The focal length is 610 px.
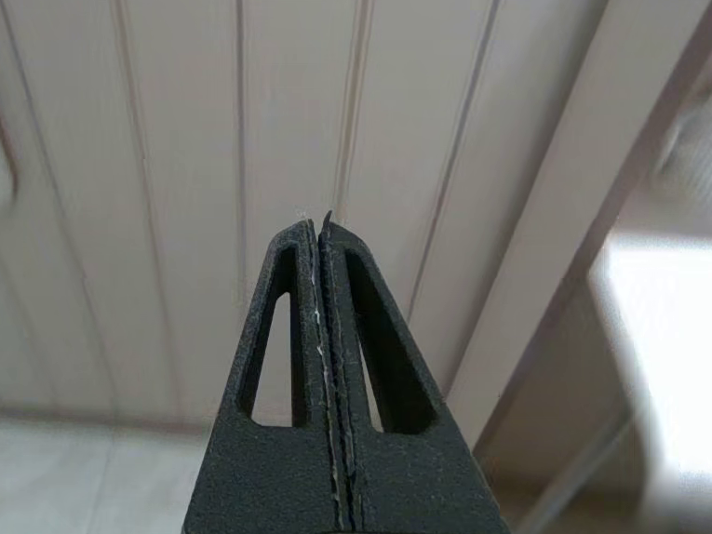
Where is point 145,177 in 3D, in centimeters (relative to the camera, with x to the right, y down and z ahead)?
(-25.9, -11.1, 72.2)

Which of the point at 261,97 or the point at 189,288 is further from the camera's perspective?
the point at 189,288

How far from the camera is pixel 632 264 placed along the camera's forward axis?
1.787ft

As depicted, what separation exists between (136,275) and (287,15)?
44.0 cm

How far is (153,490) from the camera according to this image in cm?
104.9

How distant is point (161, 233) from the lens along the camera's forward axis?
0.787 m

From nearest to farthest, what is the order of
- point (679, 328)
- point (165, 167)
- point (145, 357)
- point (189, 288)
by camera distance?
point (679, 328) < point (165, 167) < point (189, 288) < point (145, 357)

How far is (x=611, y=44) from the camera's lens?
55.3 cm

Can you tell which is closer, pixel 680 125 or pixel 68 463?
pixel 680 125

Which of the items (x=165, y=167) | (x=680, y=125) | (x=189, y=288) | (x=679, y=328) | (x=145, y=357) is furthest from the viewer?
(x=145, y=357)

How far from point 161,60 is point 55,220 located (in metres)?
0.291

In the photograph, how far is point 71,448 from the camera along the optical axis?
1.074m

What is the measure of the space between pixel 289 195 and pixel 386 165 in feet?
0.407

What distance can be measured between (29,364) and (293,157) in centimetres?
64.1

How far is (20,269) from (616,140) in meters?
0.766

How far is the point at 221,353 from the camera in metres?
0.975

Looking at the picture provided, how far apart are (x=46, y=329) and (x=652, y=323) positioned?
841 mm

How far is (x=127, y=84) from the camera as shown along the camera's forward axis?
63.4 centimetres

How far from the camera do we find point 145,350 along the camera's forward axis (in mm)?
965

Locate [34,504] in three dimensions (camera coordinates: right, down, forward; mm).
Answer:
(-559, 419, 992)

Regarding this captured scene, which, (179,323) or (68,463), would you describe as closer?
(179,323)

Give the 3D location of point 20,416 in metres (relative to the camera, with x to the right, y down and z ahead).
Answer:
(-0.649, 0.293, 1.100)

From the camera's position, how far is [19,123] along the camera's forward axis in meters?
0.660
